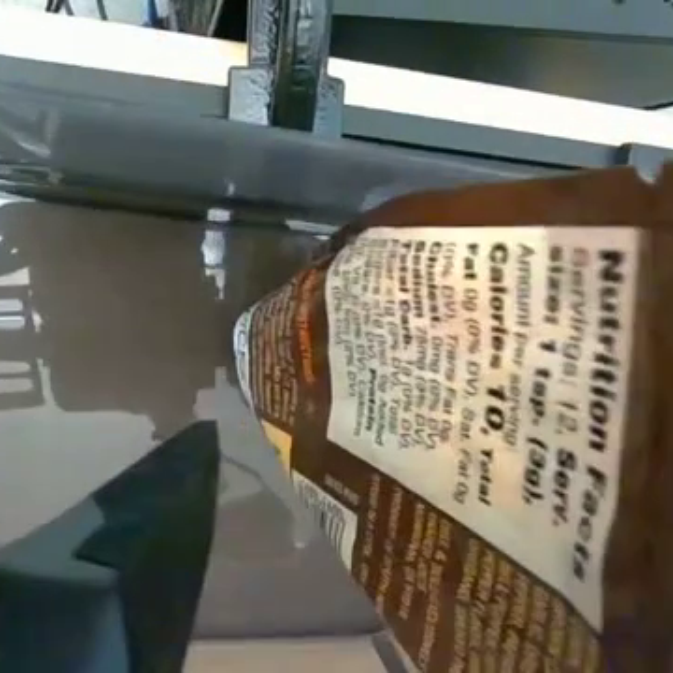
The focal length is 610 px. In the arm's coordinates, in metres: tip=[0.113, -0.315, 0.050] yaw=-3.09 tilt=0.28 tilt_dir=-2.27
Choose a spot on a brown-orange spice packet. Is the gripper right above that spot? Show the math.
Brown-orange spice packet: pixel (518, 395)
Where the gripper would land: (334, 442)
Gap right in the picture: about 0.001 m
Gap up in the picture: about 0.021 m
Picture right, in the arm's axes = (cos(yaw), sin(yaw)) = (cos(-3.09), sin(-3.09)) = (-0.999, -0.052)
Picture up, in the arm's axes = (-sin(yaw), cos(yaw)) = (0.052, -0.999)
Move = gap right * picture right + gap up * picture up = 0.001 * (-0.999, -0.052) + 0.021 * (0.052, -0.999) = (0.000, -0.021) m
New position = tip + move = (0.113, -0.315) + (0.000, -0.021) = (0.113, -0.336) m
Distance to move = sqrt(0.000^2 + (-0.021)^2) = 0.021 m
Lined up (within 0.02 m)? 0.021 >= 0.02, so no
